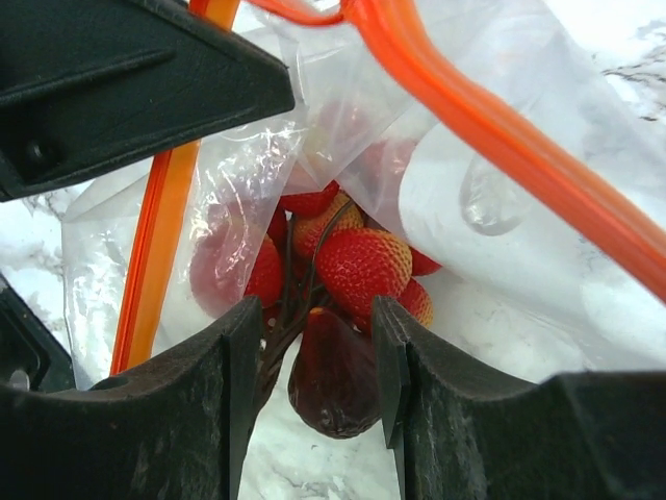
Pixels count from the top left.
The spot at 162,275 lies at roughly 5.4 in from the camera.
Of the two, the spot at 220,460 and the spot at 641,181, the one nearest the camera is the spot at 220,460.
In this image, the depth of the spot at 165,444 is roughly 2.4 in.
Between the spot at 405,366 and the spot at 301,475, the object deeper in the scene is the spot at 301,475.
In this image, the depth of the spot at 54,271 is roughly 14.8 in.
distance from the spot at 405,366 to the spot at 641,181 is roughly 7.2 in
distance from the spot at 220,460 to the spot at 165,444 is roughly 1.3 in
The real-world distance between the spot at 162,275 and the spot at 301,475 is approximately 6.9 in.
